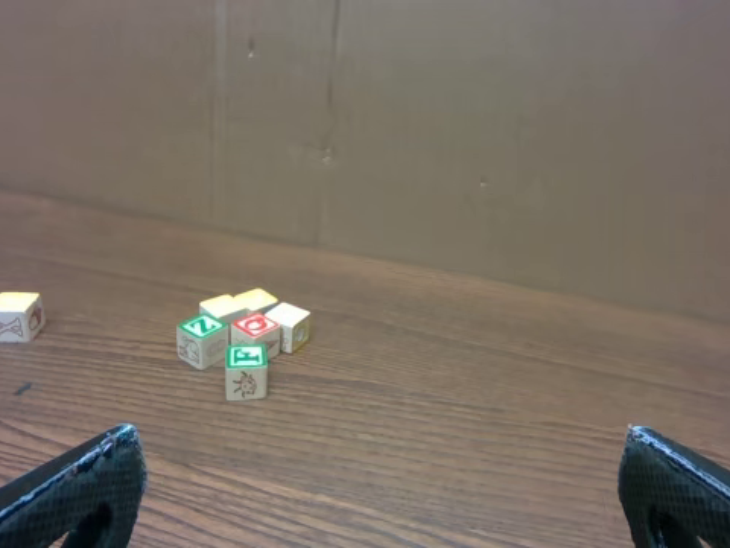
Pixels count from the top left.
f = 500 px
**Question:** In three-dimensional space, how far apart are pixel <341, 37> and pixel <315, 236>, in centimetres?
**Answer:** around 24.3 cm

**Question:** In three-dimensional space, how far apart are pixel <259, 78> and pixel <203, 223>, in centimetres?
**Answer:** around 21.1 cm

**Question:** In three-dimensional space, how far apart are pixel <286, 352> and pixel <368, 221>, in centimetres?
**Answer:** around 24.8 cm

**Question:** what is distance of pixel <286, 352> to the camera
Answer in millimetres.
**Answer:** around 438 mm

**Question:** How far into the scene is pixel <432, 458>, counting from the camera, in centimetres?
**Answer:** around 34.3 cm

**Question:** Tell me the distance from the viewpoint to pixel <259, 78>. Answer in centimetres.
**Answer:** around 59.2 cm

